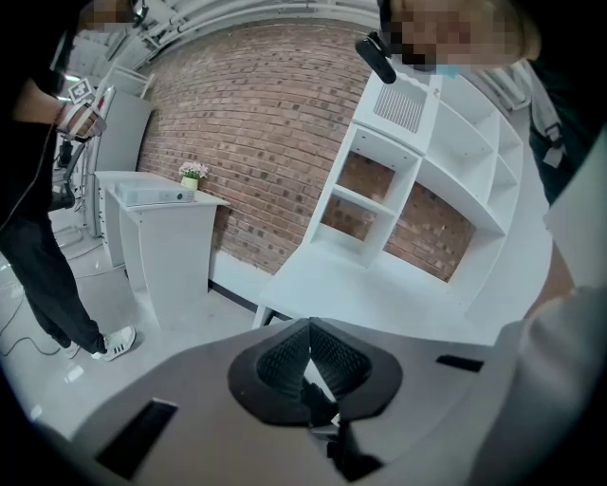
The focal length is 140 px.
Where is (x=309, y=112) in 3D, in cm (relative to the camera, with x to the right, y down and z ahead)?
(2.6, -70.7, 60.5)

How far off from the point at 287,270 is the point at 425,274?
0.792 metres

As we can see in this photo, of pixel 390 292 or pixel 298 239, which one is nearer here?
pixel 390 292

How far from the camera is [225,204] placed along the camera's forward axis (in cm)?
73.8

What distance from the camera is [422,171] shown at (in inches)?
17.98

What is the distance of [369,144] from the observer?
1.498ft

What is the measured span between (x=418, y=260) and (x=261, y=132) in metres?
1.184

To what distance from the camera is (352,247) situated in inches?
27.09

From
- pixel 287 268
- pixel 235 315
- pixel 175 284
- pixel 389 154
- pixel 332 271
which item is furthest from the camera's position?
pixel 235 315

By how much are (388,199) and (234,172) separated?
841 millimetres

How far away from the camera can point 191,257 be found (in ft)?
2.107

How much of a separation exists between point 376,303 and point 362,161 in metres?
0.661

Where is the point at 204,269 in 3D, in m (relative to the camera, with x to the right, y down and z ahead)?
(-0.627, 0.154, 0.784)

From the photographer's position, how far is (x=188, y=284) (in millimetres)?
671

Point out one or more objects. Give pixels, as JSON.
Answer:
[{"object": "white pedestal", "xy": [161, 229]}]

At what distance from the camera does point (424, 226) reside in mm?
674

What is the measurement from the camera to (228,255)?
88.6cm

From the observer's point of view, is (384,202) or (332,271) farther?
(384,202)
